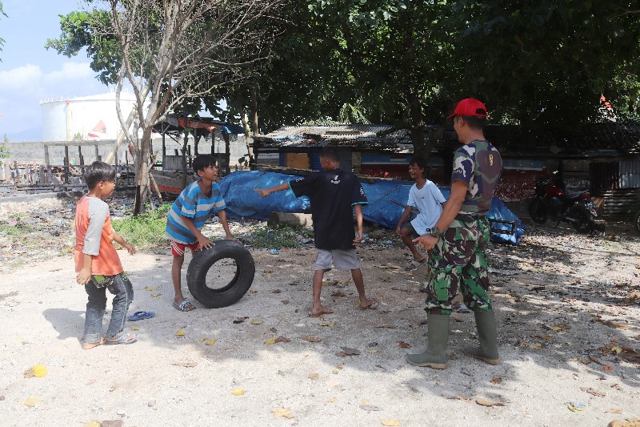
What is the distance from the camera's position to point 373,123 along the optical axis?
72.3 feet

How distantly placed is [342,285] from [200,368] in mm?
2833

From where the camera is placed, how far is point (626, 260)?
9086 mm

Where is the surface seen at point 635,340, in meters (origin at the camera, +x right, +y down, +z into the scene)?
(2.84, 1.14, 4.74)

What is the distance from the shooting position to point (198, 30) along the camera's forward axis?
14.2 m

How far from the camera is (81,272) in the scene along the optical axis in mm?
4273

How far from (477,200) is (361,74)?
11280 millimetres

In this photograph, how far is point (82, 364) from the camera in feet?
13.9

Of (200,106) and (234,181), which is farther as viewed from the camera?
(200,106)

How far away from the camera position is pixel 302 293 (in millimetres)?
6277

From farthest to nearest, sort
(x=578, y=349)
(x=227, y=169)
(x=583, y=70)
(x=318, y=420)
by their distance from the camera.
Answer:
(x=227, y=169)
(x=583, y=70)
(x=578, y=349)
(x=318, y=420)

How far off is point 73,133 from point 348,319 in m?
60.1

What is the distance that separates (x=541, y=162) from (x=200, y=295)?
13544 mm

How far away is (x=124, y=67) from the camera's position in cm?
1325

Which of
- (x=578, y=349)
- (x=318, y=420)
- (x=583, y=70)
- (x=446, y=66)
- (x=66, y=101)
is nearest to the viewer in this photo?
(x=318, y=420)

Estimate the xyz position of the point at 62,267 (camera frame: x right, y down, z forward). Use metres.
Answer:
(-3.92, 0.81, 7.98)

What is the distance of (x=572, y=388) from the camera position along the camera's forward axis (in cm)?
375

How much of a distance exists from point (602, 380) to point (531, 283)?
10.9 ft

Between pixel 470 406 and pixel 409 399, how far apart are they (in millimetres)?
404

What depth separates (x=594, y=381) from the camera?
3.87m

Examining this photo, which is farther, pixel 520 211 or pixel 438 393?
pixel 520 211

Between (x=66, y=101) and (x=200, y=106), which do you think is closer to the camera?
(x=200, y=106)

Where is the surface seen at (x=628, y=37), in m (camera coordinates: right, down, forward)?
(4.05, -2.31, 6.91)
